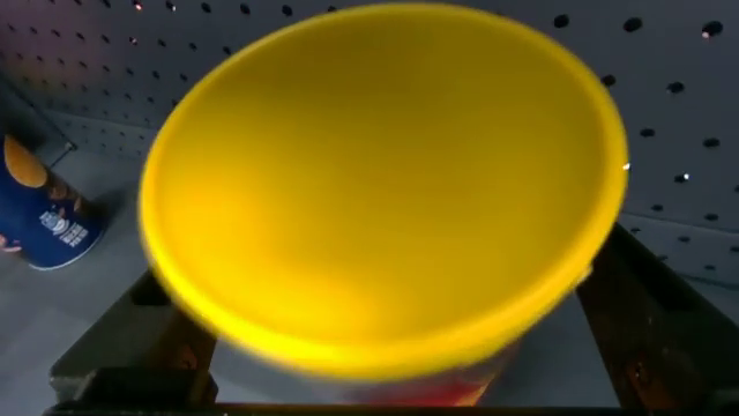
Looking at the point at <508, 387> and the point at <702, 41>, the one further back is the point at <508, 387>.
Measured from the camera, the closer of the point at <721, 351> and the point at <126, 117> is the point at <721, 351>.
From the viewpoint of this photo, the point at <72, 66> is 312 mm away.
